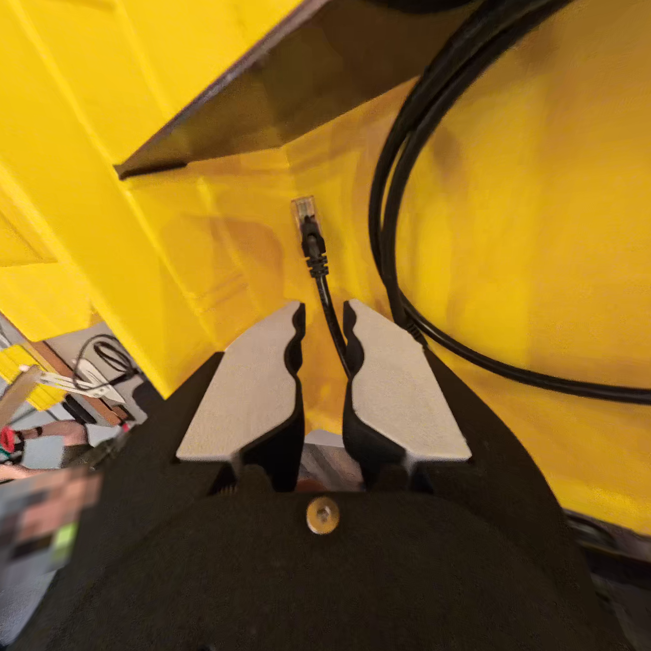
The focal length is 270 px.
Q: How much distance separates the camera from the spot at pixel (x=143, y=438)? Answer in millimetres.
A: 66
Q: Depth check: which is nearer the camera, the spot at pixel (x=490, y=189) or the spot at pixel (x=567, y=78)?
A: spot at pixel (x=567, y=78)
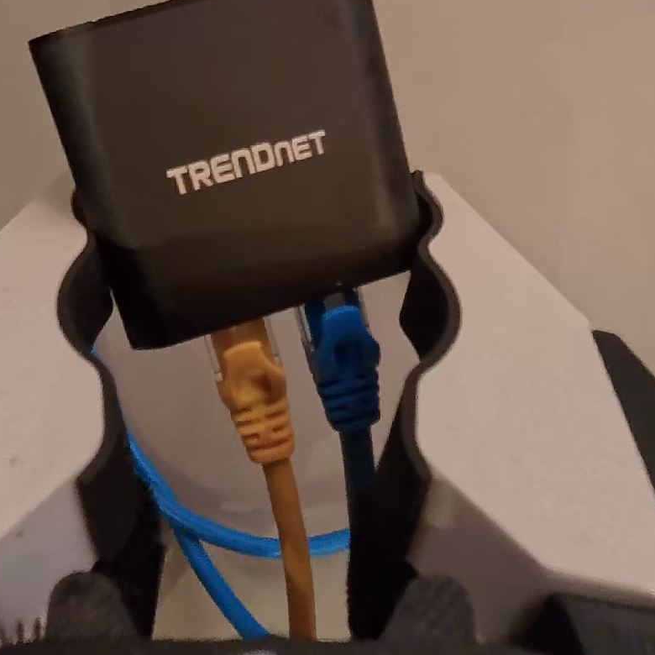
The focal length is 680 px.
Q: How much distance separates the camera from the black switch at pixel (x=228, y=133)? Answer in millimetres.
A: 99
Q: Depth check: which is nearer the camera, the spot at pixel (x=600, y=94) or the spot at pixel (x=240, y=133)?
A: spot at pixel (x=240, y=133)
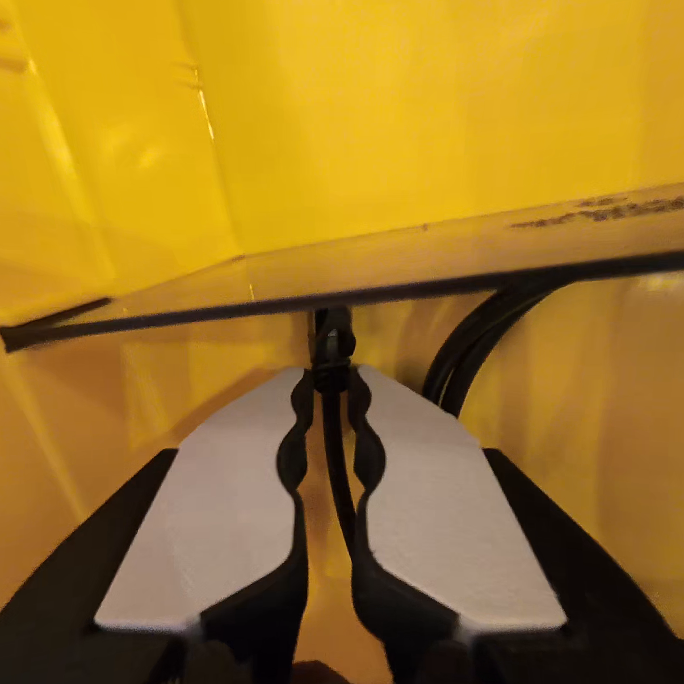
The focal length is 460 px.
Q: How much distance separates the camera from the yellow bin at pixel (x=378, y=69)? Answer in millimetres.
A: 120
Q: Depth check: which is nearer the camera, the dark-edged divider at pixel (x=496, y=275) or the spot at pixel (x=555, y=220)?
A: dark-edged divider at pixel (x=496, y=275)
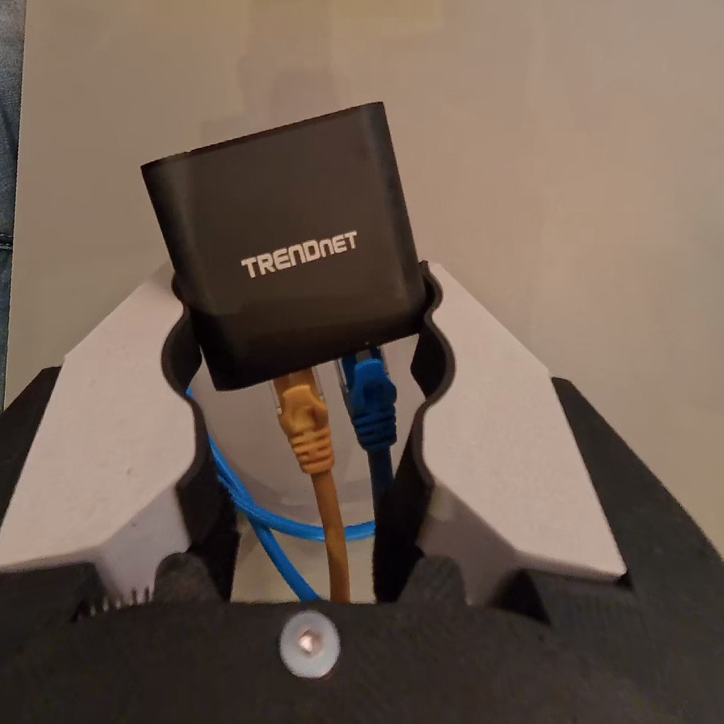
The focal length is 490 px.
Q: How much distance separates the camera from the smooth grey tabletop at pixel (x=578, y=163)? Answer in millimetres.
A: 286
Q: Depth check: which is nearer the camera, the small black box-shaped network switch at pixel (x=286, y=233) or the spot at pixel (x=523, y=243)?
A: small black box-shaped network switch at pixel (x=286, y=233)
